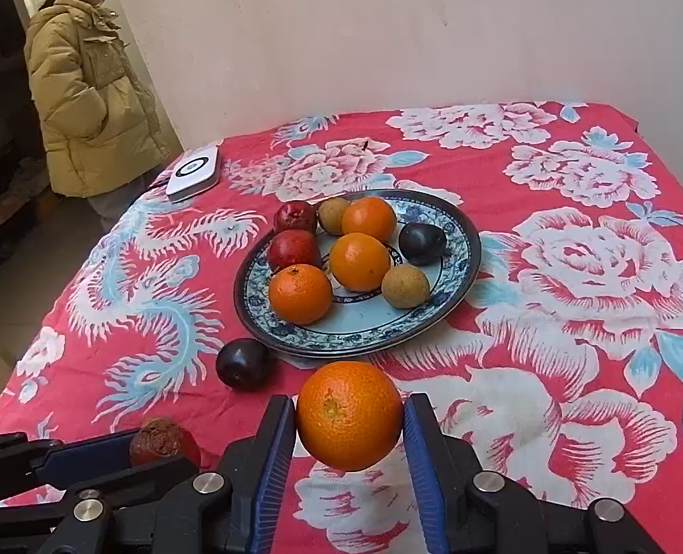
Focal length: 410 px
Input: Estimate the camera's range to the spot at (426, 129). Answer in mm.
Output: 389 mm
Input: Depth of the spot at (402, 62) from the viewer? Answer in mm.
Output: 400 mm
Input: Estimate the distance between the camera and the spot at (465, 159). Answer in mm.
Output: 326 mm
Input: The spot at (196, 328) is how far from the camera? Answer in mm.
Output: 249 mm
